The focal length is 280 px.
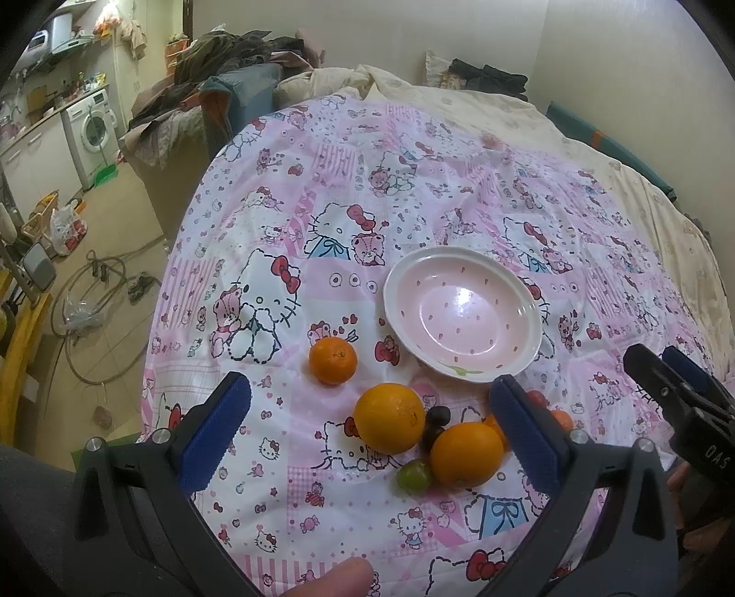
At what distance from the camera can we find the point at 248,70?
41.8 centimetres

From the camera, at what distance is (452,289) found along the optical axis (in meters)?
0.362

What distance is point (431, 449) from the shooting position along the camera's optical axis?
0.224 m

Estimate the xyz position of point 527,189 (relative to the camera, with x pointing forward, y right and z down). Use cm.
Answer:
(50.8, 33.8, -22.5)

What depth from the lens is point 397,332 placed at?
0.279 m

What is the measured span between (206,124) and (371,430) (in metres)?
0.550

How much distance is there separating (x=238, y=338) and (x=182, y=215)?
728 mm

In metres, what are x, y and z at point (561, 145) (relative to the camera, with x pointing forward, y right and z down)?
(0.857, 0.804, -0.626)

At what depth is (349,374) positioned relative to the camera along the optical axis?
0.824 feet

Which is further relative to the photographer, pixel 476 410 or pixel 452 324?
pixel 452 324

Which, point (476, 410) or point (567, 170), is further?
point (567, 170)

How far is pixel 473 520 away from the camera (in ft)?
0.564

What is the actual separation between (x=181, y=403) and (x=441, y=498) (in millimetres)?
250

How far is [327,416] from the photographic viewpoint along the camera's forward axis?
23.1 cm

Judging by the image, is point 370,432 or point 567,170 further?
point 567,170

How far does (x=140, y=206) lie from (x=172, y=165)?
0.913m

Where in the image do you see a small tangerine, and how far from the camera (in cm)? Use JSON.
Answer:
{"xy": [332, 359], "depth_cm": 24.3}

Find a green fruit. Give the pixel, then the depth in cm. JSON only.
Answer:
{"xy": [414, 476], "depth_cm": 19.3}

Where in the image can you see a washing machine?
(94, 133)

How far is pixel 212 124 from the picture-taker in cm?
38.3

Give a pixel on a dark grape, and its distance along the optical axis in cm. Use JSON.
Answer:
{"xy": [438, 416], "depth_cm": 23.9}

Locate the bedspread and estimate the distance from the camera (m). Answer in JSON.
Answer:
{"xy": [414, 207], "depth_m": 0.433}
